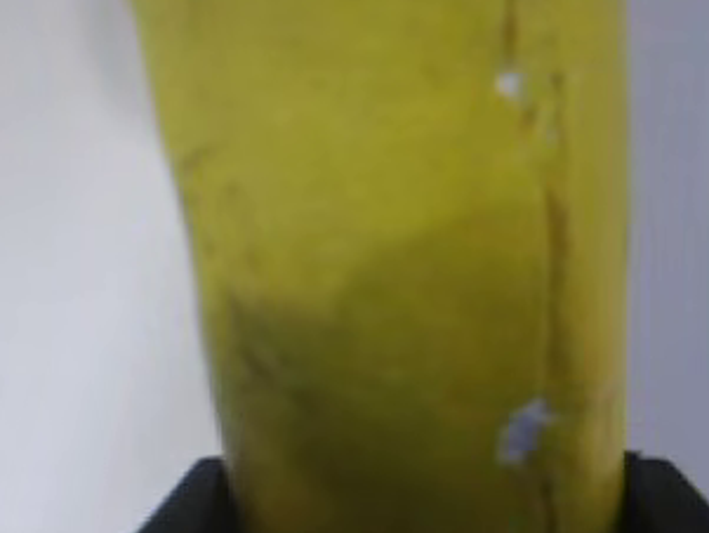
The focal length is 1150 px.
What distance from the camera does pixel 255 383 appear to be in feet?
0.31

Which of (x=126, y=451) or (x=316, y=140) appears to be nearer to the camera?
(x=316, y=140)

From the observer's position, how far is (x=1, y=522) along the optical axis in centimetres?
15.0

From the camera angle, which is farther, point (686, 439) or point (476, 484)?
point (686, 439)

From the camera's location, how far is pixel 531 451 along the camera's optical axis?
92mm

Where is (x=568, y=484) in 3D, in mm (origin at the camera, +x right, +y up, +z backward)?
(18, -18, -95)

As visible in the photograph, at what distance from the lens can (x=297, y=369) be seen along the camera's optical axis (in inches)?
3.60

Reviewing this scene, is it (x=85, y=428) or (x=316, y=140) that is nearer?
(x=316, y=140)

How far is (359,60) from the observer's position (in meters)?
0.08

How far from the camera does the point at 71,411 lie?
0.15 meters

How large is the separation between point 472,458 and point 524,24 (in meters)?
0.03

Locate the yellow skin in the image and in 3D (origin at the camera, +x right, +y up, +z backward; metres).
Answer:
(413, 244), at (0.004, 0.002, -0.086)

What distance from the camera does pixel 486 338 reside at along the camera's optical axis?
8.8 cm

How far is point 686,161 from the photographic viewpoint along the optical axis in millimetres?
142

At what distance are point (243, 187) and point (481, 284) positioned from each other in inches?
0.76

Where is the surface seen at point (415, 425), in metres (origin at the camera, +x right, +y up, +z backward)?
(0.005, -0.013, -0.091)

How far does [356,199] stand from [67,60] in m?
0.06
